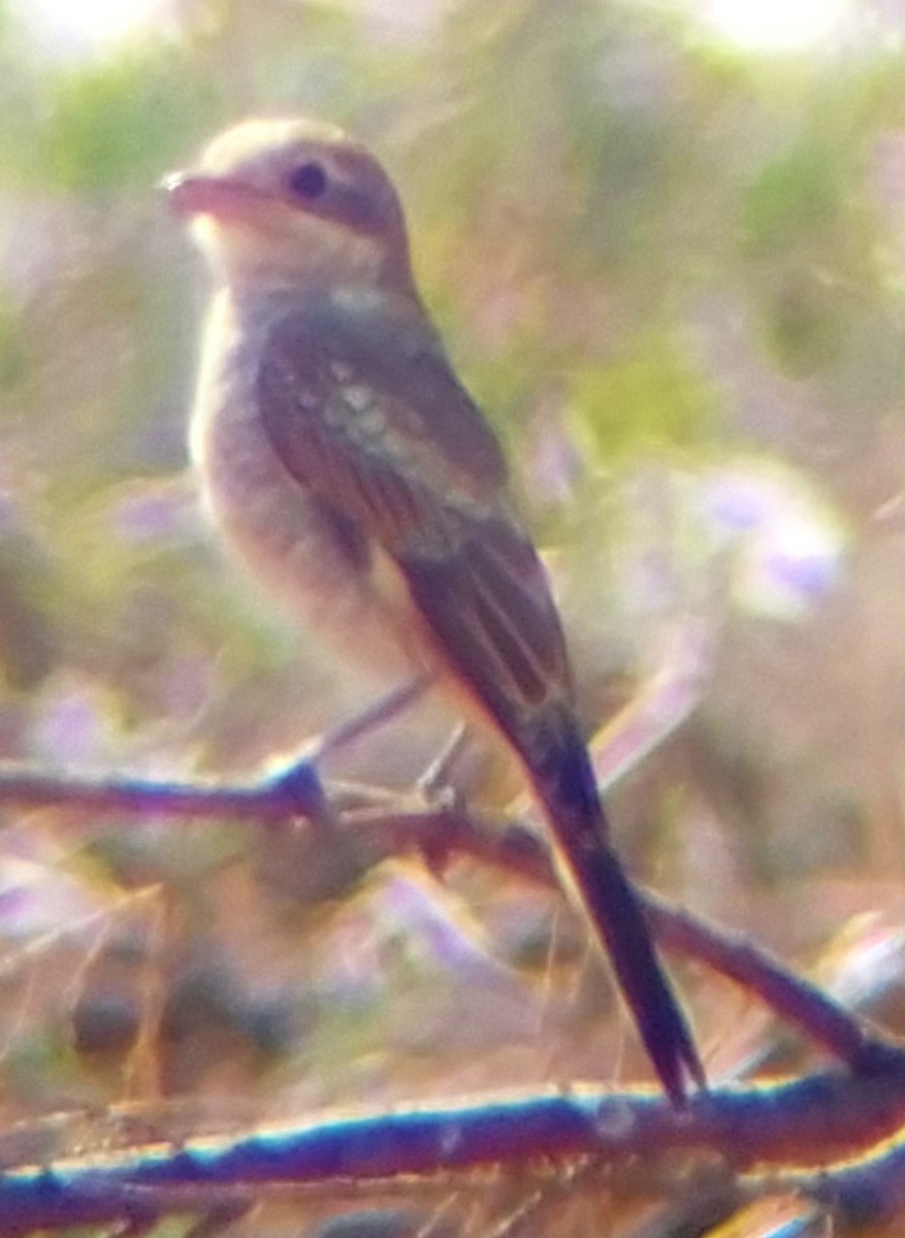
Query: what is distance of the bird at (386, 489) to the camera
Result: From the lens, the bird at (386, 489) is about 60.6 cm away.
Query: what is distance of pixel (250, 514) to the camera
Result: From the lens, pixel (250, 514) is about 59.9 cm away.
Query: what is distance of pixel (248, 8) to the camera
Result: From the lens, pixel (248, 8) is about 63.1 cm away.
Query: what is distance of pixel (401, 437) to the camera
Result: From the lens, pixel (401, 437) is about 61.4 cm away.
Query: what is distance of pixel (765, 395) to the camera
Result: From the lens, pixel (765, 395) is about 68.4 cm away.
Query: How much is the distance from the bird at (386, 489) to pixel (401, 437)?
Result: The real-world distance between the bird at (386, 489) and pixel (401, 437) is approximately 1.2 cm.
